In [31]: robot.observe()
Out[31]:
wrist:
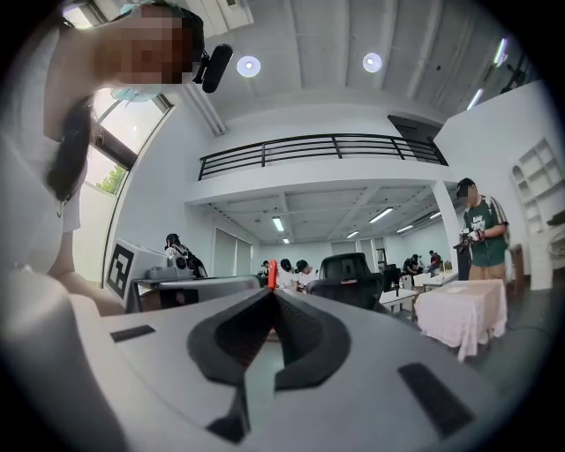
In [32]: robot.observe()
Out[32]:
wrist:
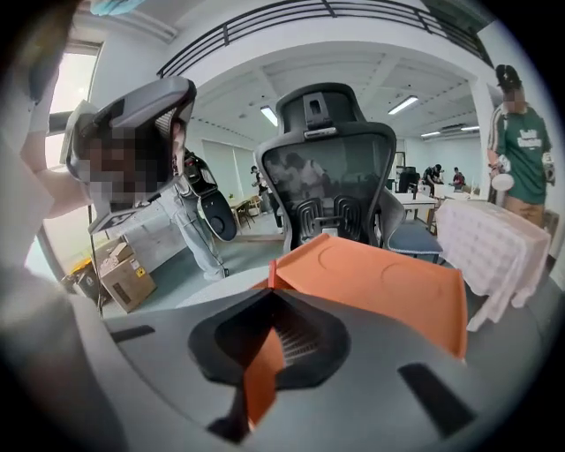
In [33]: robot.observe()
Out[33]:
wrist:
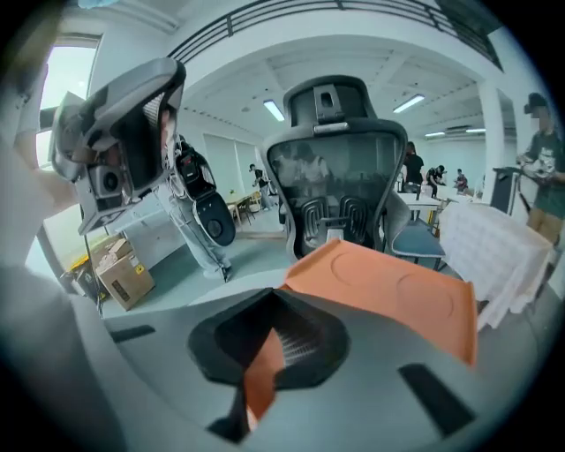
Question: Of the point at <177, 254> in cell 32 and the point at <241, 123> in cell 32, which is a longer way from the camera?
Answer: point at <241, 123> in cell 32

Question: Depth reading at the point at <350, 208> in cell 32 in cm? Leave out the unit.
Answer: 53

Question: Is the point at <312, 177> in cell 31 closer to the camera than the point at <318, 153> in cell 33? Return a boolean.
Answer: False

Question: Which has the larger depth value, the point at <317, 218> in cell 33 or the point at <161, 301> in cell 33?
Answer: point at <161, 301> in cell 33

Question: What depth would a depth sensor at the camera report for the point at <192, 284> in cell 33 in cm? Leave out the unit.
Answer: 142

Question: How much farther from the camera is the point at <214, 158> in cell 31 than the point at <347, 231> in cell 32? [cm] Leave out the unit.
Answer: 226

